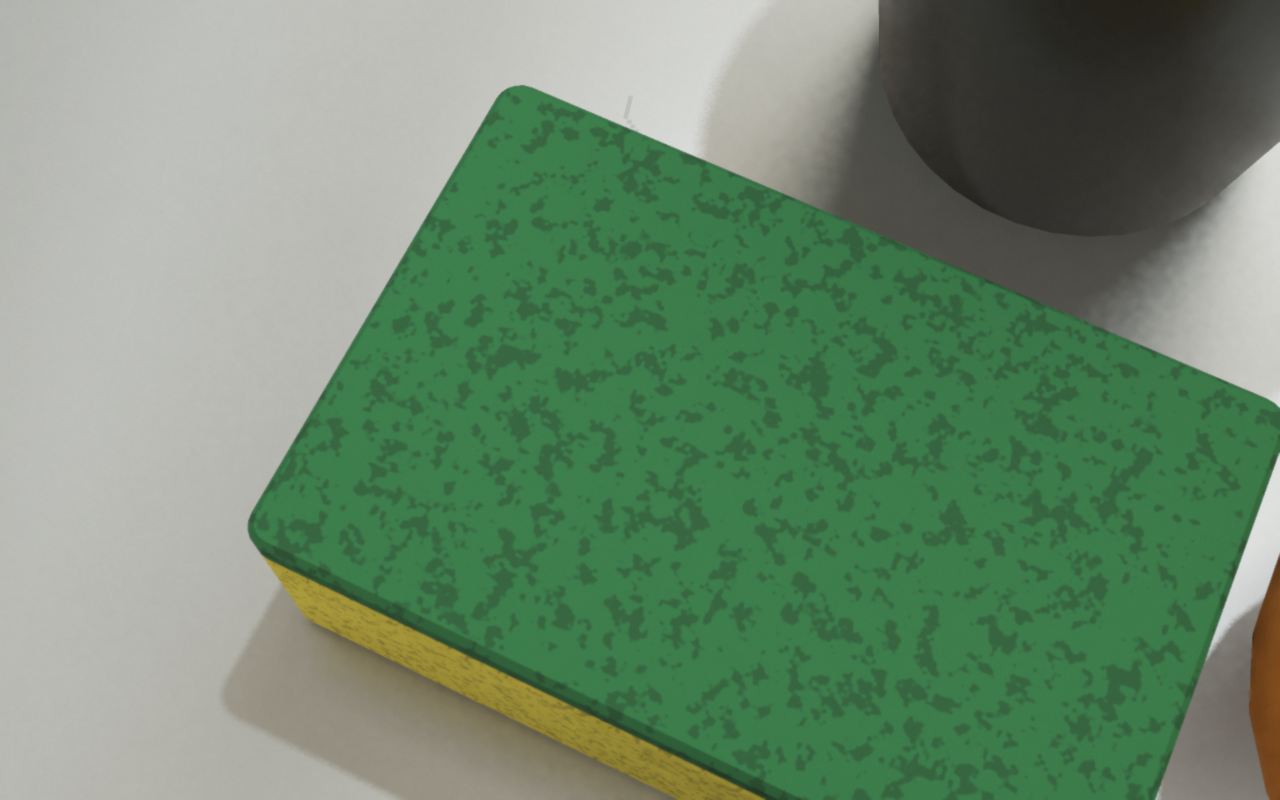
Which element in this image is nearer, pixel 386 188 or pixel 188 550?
pixel 188 550

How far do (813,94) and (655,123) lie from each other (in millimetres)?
26

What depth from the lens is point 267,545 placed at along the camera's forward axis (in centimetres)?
20.2

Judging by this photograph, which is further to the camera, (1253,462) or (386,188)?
(386,188)

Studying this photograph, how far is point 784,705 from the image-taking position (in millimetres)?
196

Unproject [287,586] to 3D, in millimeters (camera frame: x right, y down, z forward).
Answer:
(-46, 24, 218)

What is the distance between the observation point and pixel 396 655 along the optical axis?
0.228 m

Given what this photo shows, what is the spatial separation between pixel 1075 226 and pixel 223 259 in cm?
13.0

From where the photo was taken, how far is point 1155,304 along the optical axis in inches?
10.11

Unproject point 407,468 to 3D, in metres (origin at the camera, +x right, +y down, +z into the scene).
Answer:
(-0.028, 0.008, 0.206)

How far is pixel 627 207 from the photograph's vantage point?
21.9 centimetres

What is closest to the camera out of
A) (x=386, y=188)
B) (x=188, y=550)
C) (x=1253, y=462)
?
(x=1253, y=462)

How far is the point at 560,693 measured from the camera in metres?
0.197

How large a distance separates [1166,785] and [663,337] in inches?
3.68

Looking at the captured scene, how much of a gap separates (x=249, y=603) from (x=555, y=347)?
6.3 centimetres

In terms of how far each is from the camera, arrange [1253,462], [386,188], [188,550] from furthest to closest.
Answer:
[386,188]
[188,550]
[1253,462]

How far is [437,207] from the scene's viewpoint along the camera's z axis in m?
0.219

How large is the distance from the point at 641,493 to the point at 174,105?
113 millimetres

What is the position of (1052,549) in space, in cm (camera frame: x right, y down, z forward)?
(5.0, 1.8, 20.3)

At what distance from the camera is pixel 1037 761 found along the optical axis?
0.194 m

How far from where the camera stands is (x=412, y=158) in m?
0.265

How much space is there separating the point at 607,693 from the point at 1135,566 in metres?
0.065
